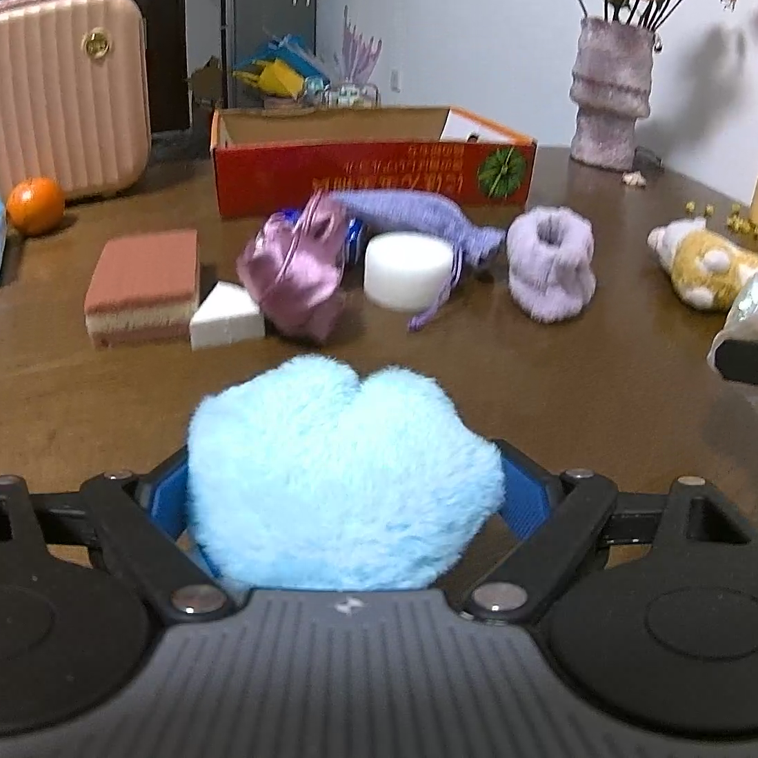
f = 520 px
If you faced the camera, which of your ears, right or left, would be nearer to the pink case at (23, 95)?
right

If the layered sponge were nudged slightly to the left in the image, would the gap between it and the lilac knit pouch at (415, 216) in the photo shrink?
no

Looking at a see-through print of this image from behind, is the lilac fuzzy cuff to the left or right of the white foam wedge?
left

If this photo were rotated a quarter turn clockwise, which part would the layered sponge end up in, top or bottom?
top

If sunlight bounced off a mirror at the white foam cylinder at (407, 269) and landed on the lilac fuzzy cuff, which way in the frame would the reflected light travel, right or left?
right

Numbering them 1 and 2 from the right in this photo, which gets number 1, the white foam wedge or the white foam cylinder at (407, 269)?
the white foam cylinder

